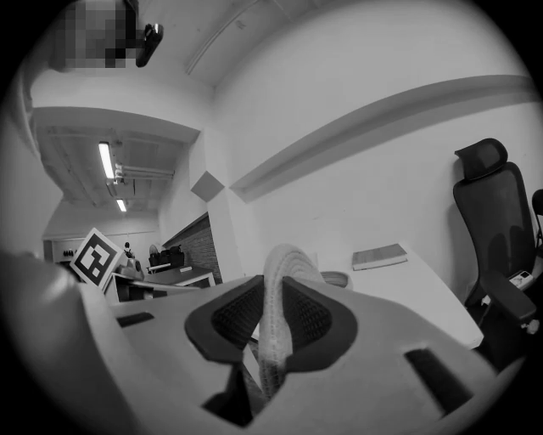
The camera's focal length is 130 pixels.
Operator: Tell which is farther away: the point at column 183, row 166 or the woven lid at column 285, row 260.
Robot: the point at column 183, row 166
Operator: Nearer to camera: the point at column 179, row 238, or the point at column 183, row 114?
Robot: the point at column 183, row 114
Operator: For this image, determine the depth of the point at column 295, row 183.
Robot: 84.6 cm
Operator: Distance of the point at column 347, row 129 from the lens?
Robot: 60.2 cm
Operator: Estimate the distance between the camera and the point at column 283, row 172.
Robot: 89.7 cm
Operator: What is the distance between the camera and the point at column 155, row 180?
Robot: 292.7 cm
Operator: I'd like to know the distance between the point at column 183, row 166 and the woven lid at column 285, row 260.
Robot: 273.9 cm
